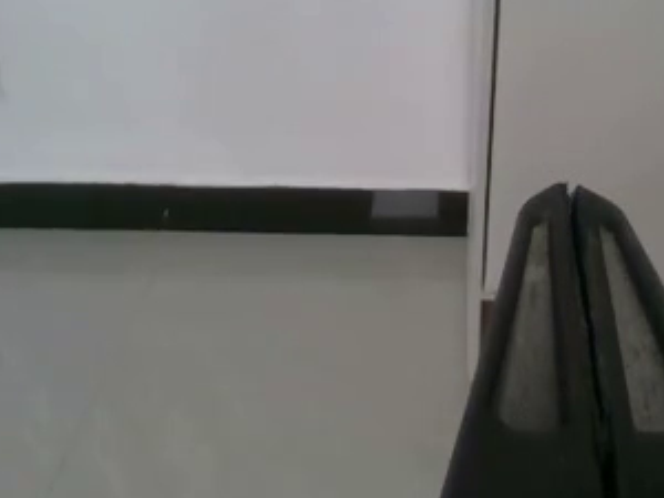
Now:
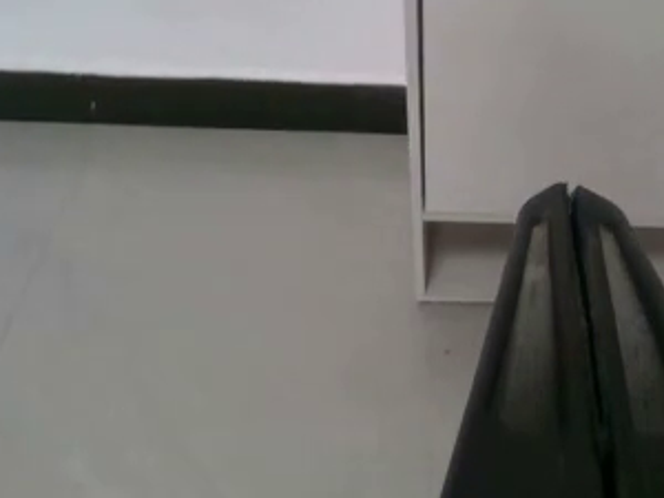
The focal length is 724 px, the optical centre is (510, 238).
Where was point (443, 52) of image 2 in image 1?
[514, 144]
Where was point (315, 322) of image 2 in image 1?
[377, 403]
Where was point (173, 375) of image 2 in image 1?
[247, 454]
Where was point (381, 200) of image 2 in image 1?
[433, 292]
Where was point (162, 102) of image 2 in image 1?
[232, 209]
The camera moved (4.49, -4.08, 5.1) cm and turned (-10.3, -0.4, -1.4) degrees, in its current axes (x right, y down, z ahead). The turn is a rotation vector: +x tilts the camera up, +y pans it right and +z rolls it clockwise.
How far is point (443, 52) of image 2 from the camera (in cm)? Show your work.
Match in image 1: (514, 144)
Lens distortion: small
Corrected for the turn = (514, 144) rotated by (10.3, 0.4, 1.4) degrees = (523, 7)
Shift in x = 523 - 443 = 80 px
Pixels from centre = 523 - 510 = 13 px
Depth = (focal length * move right - pixels from centre * move ahead) / shift = (724 * 4.49 - 13 * 5.1) / 80 = (3250.76 - 66.3) / 80 = 3184.46 / 80 = 39.8 cm
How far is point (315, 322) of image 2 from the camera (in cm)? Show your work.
Match in image 1: (377, 403)
Lens distortion: small
Corrected for the turn = (377, 403) rotated by (10.3, 0.4, 1.4) degrees = (383, 267)
Shift in x = 383 - 315 = 68 px
Pixels from centre = 383 - 510 = -127 px
Depth = (focal length * move right - pixels from centre * move ahead) / shift = (724 * 4.49 - (-127) * 5.1) / 68 = (3250.76 - (-647.7)) / 68 = 3898.46 / 68 = 57.3 cm
